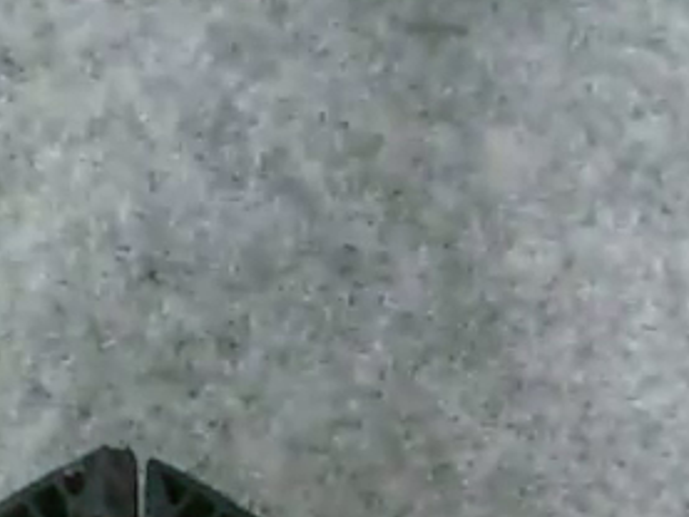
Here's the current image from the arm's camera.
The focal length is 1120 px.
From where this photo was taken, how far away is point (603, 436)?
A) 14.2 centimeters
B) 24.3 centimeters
A) 14.2 centimeters
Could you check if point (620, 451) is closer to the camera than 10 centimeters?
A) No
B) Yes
A) No
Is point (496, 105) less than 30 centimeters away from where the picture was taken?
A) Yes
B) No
A) Yes
